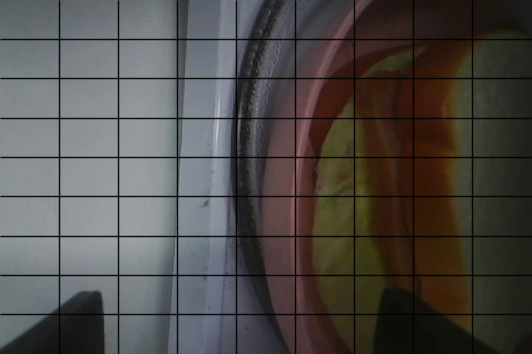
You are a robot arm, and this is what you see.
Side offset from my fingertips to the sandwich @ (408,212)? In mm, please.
67mm to the right or so.
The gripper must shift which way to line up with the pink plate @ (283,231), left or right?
It's right for the pink plate @ (283,231).
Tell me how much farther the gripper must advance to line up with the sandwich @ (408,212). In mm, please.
Something like 66mm.
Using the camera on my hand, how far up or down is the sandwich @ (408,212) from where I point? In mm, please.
It's 4mm up.
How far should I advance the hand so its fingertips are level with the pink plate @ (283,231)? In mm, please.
About 36mm.
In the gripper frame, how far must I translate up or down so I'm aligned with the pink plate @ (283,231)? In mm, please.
Nudge it 10mm up.
